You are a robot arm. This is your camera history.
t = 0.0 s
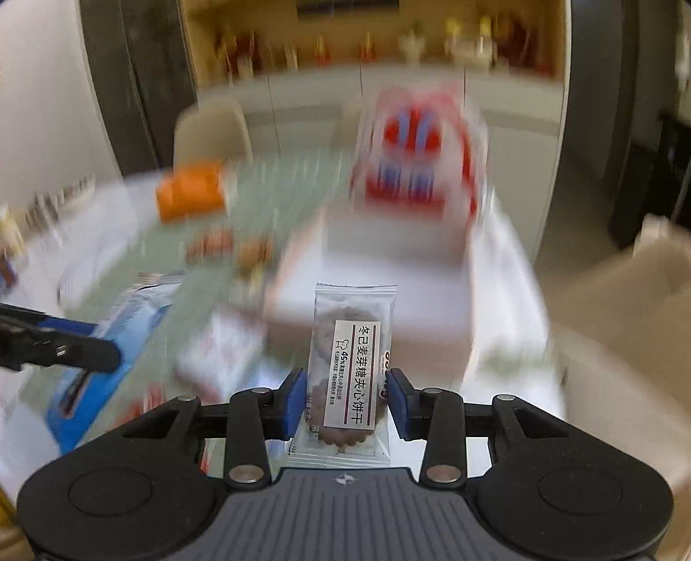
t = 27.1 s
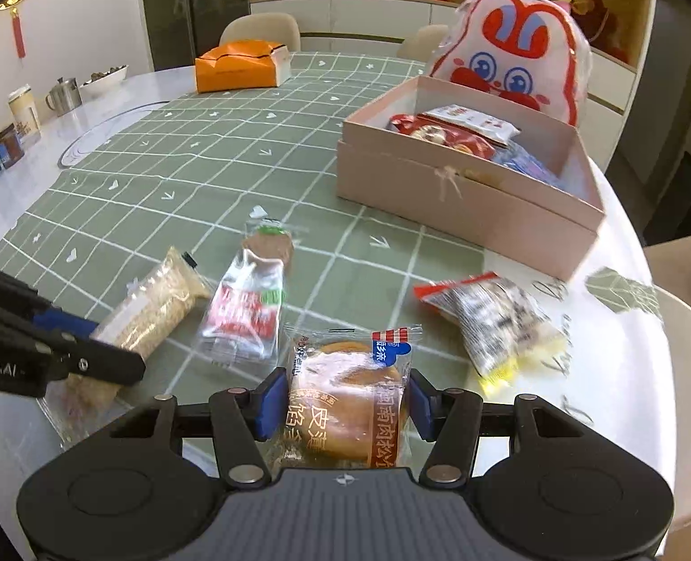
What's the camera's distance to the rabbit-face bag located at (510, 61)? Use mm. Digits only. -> 298
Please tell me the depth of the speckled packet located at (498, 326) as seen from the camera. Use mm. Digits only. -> 165
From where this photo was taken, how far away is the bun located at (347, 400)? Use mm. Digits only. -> 116
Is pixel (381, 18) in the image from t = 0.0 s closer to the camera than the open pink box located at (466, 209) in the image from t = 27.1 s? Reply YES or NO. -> NO
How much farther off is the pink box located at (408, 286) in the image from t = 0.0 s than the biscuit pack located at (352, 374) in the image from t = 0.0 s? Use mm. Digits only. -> 287
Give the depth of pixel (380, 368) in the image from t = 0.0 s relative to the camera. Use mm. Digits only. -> 128
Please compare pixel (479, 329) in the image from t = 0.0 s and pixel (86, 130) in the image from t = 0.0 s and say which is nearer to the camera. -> pixel (479, 329) in the image from t = 0.0 s
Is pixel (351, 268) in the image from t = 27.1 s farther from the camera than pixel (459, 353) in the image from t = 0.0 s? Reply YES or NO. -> NO
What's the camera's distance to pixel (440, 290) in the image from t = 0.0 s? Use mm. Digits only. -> 404
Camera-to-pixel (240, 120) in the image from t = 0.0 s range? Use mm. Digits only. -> 1311
